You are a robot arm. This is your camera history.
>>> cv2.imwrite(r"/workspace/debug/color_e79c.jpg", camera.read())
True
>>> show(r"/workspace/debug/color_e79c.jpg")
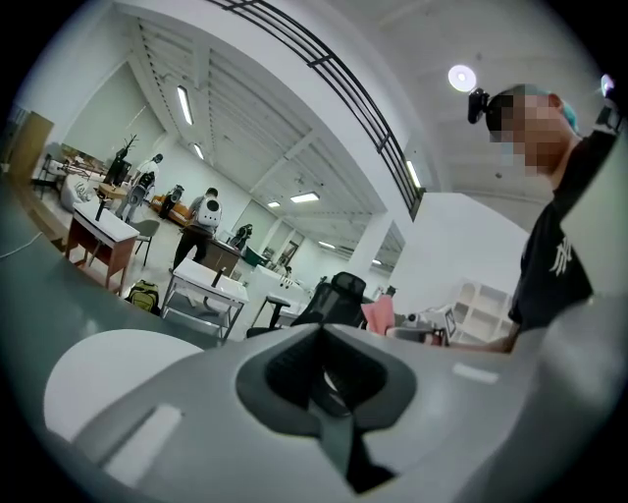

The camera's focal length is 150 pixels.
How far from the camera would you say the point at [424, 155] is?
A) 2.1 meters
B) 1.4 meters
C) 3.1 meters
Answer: C)
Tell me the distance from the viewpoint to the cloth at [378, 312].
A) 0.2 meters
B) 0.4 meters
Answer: A)
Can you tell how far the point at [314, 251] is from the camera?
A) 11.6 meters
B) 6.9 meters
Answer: B)
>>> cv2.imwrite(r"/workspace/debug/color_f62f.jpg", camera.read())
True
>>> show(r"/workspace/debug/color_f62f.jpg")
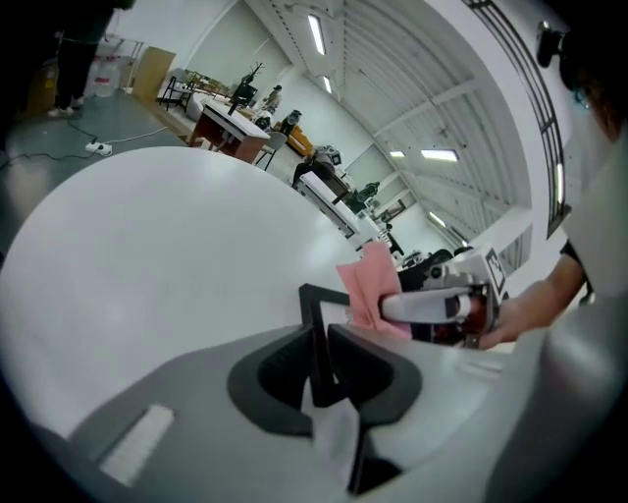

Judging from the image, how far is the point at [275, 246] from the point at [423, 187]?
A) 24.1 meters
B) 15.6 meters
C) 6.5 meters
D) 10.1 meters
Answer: C)
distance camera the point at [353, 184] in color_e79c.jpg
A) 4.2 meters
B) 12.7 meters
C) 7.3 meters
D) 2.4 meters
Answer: D)
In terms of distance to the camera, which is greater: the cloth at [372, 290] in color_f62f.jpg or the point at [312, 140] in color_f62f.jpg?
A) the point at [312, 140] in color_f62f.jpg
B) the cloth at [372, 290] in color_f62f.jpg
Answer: A)
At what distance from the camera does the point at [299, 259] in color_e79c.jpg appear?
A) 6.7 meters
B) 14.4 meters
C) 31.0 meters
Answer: A)
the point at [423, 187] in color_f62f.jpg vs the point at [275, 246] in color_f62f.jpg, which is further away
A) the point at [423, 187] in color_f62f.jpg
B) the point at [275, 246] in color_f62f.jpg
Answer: A)
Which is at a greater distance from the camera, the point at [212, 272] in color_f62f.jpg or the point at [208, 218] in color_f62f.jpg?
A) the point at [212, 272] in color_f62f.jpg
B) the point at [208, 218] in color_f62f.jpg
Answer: B)
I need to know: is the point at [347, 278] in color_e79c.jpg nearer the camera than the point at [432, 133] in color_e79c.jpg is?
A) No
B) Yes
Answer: B)
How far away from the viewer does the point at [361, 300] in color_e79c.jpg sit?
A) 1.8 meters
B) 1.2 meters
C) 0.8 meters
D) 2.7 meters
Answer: B)
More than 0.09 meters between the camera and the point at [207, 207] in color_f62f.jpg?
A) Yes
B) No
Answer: A)
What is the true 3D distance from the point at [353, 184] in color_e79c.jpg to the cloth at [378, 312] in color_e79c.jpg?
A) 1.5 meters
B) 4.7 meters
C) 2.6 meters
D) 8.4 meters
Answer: C)
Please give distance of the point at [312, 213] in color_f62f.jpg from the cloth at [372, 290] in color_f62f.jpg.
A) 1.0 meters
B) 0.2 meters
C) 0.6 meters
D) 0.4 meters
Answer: B)
